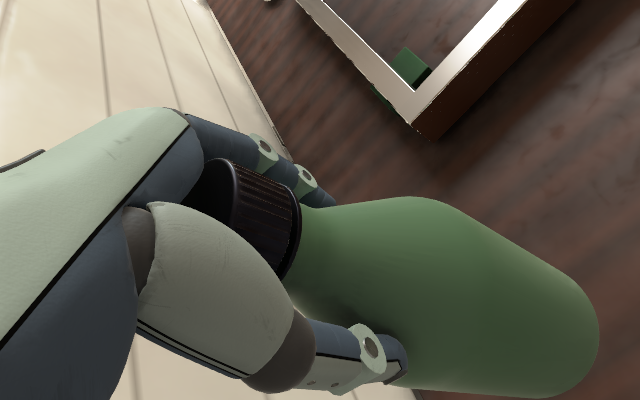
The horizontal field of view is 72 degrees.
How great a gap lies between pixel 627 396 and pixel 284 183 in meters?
0.346

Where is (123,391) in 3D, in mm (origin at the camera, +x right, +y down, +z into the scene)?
(-110, 108, 250)

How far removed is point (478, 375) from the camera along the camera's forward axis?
15.8 centimetres

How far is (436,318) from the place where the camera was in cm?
13.7

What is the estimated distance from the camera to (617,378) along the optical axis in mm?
348

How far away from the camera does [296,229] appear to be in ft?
0.377

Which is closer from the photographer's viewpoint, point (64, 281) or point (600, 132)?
point (64, 281)

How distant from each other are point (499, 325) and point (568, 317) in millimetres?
63

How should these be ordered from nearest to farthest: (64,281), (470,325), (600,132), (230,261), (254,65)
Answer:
1. (64,281)
2. (230,261)
3. (470,325)
4. (600,132)
5. (254,65)

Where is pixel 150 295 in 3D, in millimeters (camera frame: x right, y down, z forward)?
(-29, 16, 75)

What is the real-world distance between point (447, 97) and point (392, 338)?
0.397m

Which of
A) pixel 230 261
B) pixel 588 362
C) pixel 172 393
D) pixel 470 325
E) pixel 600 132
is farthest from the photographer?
pixel 600 132

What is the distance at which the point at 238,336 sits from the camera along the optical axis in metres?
0.083

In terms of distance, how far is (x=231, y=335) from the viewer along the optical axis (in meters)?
0.083

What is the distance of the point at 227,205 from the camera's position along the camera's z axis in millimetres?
104

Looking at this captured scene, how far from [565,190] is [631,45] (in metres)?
0.149

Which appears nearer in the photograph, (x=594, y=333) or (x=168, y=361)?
(x=594, y=333)

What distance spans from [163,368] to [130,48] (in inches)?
19.26

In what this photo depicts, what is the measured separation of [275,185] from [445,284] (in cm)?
6.2

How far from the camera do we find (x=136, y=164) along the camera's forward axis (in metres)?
0.088

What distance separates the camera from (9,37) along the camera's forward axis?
17.01 inches

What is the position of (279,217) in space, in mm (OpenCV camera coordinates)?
(-10, 4, 111)

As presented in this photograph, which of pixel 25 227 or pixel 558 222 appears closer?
pixel 25 227
